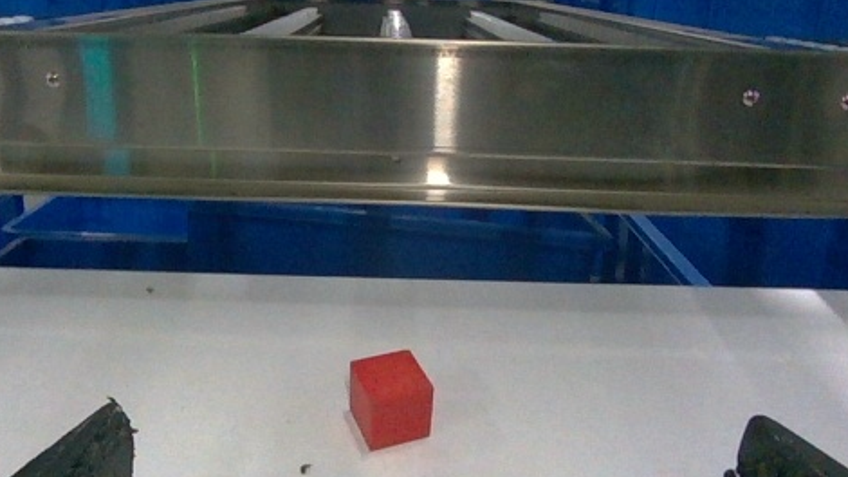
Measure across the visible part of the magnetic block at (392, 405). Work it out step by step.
Actual span ~ 4.7 cm
Opposite edges: (380, 355), (402, 442)
Apparent span = sqrt((402 - 380)**2 + (442 - 355)**2) = 90 px
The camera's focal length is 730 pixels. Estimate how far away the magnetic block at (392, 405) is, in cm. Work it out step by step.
Depth = focal length * actual span / apparent span = 730 * 4.7 / 90 = 38.1 cm
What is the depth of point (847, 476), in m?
0.084
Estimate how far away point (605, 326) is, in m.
0.485
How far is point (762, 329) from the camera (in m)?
0.489
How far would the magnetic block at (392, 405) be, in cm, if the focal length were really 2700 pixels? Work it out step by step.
Depth = focal length * actual span / apparent span = 2700 * 4.7 / 90 = 141.0 cm
